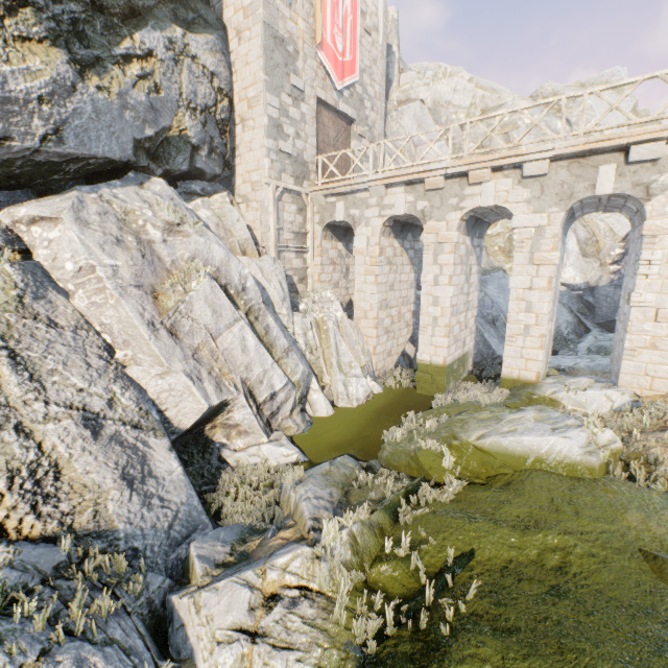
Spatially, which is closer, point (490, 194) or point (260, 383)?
point (260, 383)

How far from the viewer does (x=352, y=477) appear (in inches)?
304

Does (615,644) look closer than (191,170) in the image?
Yes

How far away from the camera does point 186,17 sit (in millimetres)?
11828

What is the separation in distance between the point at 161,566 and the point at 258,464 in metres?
3.00

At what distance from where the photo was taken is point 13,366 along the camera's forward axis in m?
5.91

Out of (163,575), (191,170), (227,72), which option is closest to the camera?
(163,575)

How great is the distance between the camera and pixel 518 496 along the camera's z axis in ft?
19.5

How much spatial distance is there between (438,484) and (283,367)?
5.63 meters

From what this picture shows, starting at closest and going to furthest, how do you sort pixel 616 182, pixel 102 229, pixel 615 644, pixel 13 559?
pixel 615 644 → pixel 13 559 → pixel 102 229 → pixel 616 182

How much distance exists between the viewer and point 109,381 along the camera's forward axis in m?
7.01

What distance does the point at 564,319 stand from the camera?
1981 cm

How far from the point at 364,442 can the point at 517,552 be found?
5.28 metres

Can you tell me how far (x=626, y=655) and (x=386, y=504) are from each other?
3236mm

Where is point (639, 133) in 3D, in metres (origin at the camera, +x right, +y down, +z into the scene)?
(7.57, -4.98, 8.28)

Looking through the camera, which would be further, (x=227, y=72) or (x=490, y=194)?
(x=227, y=72)

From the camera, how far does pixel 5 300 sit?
6.43m

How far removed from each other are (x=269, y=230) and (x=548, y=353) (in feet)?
38.5

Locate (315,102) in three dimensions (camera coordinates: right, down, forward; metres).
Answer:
(-0.80, -10.09, 14.58)

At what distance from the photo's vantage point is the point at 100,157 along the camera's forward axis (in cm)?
838

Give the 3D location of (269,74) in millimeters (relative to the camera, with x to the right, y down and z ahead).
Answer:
(-2398, -9689, 12477)

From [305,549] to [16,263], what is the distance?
803 cm

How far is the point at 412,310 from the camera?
55.2 ft
